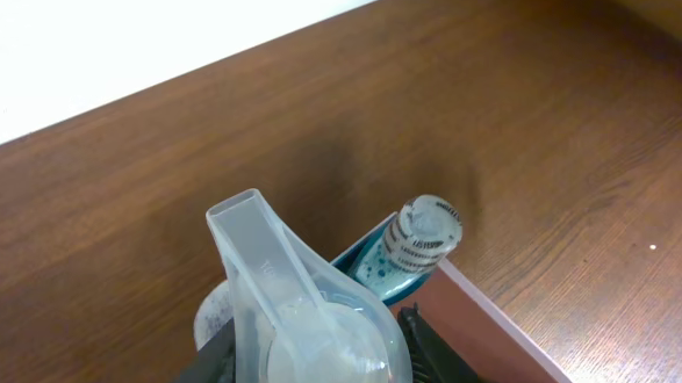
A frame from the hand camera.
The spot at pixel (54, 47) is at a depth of 33 cm.
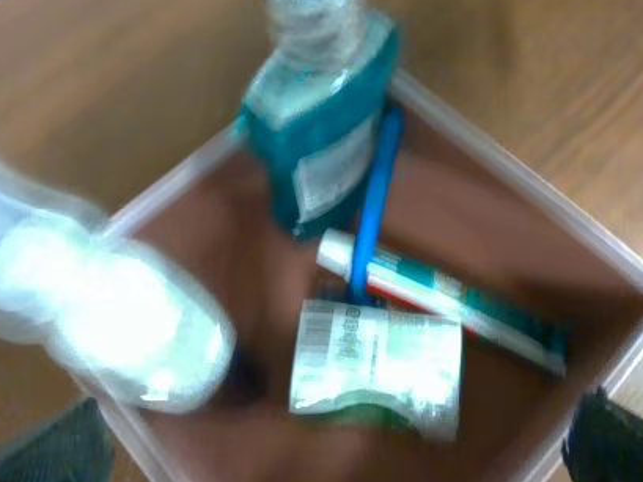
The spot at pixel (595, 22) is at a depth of 36 cm.
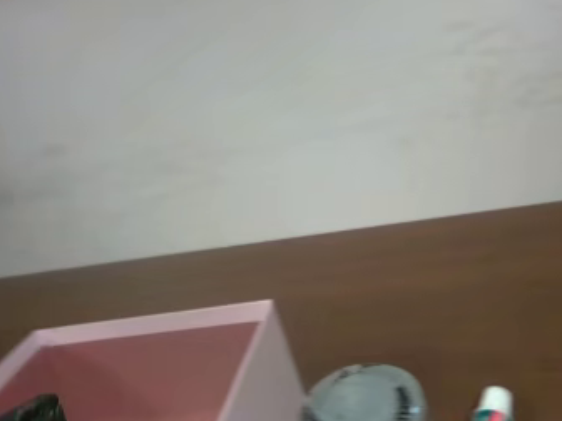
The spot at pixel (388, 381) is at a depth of 13 cm.
